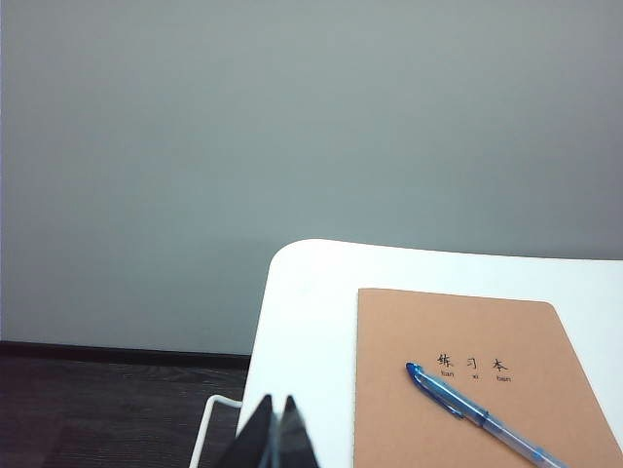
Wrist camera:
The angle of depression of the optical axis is 33°.
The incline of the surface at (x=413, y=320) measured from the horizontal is 1°.
